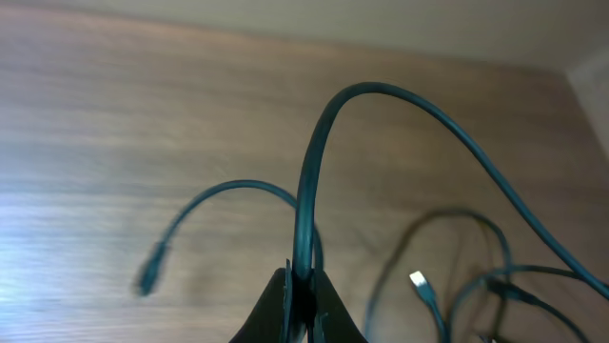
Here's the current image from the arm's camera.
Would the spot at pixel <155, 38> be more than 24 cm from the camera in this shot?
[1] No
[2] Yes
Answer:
2
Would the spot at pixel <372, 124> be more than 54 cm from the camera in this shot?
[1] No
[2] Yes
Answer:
1
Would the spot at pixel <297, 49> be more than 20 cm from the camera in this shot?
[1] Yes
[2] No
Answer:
1
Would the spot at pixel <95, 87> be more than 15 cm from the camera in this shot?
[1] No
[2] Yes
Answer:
2
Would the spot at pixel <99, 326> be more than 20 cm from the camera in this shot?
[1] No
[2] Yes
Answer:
2
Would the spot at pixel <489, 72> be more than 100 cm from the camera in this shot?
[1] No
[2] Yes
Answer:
1
